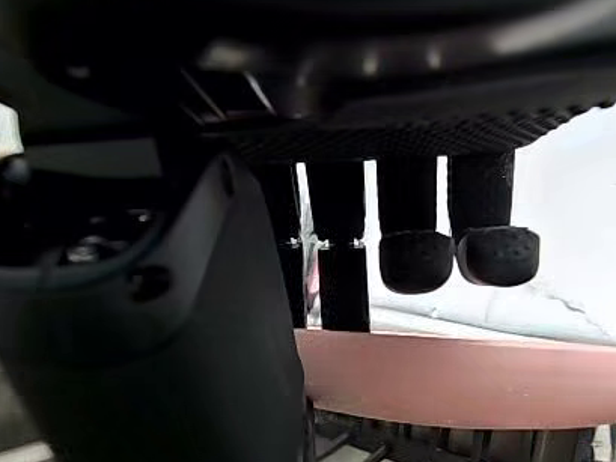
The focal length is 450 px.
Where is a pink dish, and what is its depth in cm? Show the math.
Location: (389, 376)
Endpoints: (489, 427), (493, 342)
Apparent size = √((493 − 489)² + (427 − 342)²) = 85 px
Real size ≈ 2.0 cm
Depth = focal length × real size / apparent size = 450 × 2.0 / 85 = 10.6 cm
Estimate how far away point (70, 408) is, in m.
0.052
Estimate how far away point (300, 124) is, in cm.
6.7
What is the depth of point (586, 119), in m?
0.403
